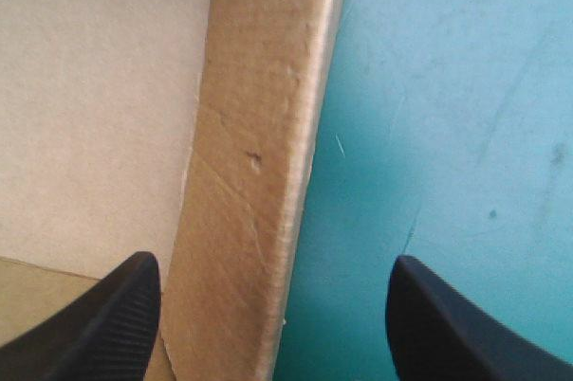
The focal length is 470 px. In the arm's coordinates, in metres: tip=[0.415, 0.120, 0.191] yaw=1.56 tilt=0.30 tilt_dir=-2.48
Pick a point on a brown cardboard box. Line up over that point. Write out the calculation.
Brown cardboard box: pixel (86, 62)
Going straight down, the gripper lands at: (274, 284)
Gap right in the image ≈ -0.112 m
Gap up in the image ≈ 0.065 m
Image right, in the arm's axes = (cos(yaw), sin(yaw)) = (cos(1.56), sin(1.56)) = (0.011, 1.000)
Image up, in the arm's axes = (-sin(yaw), cos(yaw)) = (-1.000, 0.011)
Move = gap right × image right + gap up × image up = -0.112 × (0.011, 1.000) + 0.065 × (-1.000, 0.011) = (-0.066, -0.111) m
Target = tip + move = (0.415, 0.120) + (-0.066, -0.111) = (0.349, 0.009) m
Length of the move = √((-0.066)² + (-0.111)²) = 0.129 m
Lined up to begin with (within 0.02 m)? 0.129 ≥ 0.02, so no
